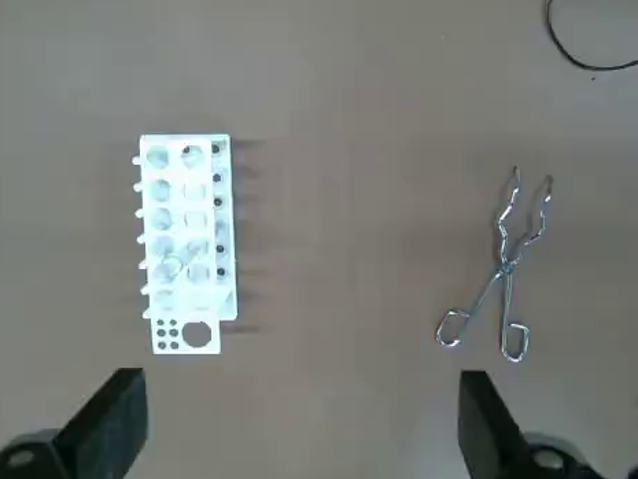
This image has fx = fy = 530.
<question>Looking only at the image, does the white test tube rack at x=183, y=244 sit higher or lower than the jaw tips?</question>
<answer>higher</answer>
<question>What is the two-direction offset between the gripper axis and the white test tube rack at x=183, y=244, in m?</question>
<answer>left: 0.149 meters, then down: 0.037 meters</answer>
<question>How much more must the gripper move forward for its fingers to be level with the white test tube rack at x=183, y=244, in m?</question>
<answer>0.371 meters</answer>
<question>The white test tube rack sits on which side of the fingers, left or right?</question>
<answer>left</answer>
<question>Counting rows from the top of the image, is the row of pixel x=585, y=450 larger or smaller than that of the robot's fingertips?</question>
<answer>larger</answer>
